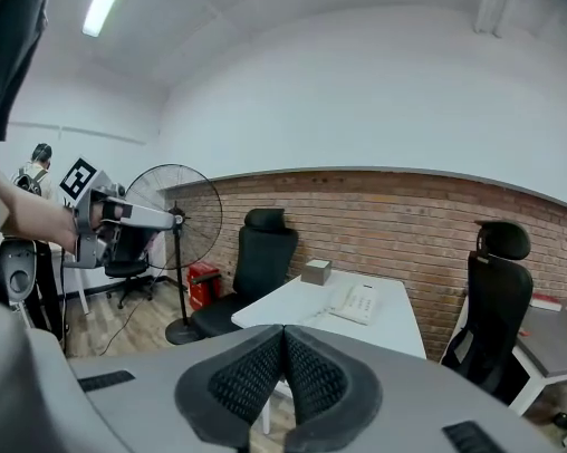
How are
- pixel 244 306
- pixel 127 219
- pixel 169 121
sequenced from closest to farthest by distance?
1. pixel 127 219
2. pixel 244 306
3. pixel 169 121

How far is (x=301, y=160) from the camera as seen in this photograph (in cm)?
113.7

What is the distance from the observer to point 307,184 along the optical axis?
1267mm

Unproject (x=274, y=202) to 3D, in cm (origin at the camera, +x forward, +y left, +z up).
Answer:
(140.6, 7.9, 20.1)

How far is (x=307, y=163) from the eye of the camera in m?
1.119

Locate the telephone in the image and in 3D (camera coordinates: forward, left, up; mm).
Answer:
[355,302], at (574, -276, -287)

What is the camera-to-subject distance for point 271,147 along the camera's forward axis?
125.0 centimetres

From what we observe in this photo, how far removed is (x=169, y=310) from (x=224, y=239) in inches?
43.54

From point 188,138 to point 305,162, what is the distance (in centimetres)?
161.1

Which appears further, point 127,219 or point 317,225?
point 317,225

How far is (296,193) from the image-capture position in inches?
51.57

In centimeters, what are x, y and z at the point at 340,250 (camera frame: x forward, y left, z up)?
(114.3, -40.4, -16.5)

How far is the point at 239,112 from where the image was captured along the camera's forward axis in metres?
1.410

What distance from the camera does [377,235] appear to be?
1.030 m

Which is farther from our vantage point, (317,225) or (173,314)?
(173,314)

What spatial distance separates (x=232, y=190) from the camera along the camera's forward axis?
1627mm

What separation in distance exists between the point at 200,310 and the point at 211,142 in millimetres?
1567

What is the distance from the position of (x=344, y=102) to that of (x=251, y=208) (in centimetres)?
110.5
